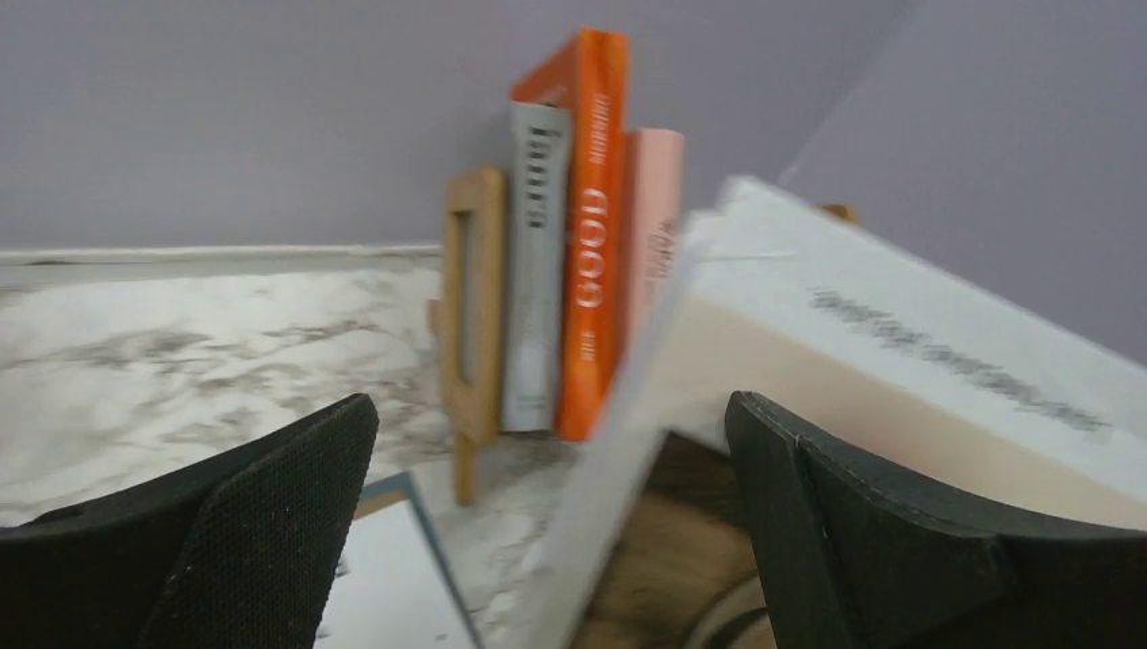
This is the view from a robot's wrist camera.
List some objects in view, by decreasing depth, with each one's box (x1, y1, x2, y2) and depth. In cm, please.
1. wooden book holder: [426, 166, 856, 504], 51.2 cm
2. pink book: [621, 128, 684, 347], 41.7 cm
3. orange book: [511, 28, 629, 441], 37.6 cm

